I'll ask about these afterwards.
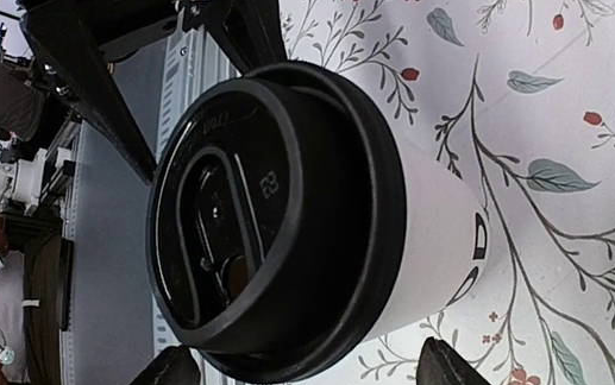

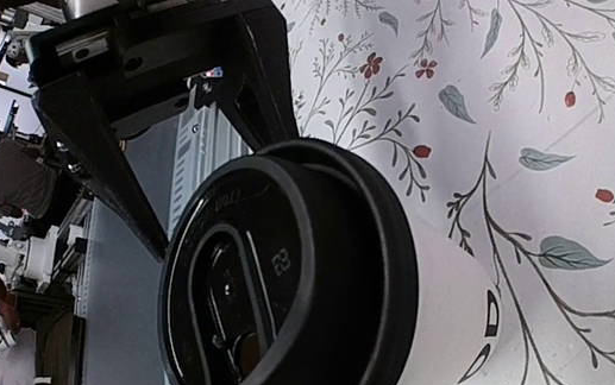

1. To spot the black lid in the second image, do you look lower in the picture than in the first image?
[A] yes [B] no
[A]
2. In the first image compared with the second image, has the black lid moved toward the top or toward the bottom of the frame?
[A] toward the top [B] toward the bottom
[A]
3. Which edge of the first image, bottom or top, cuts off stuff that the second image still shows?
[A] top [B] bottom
[A]
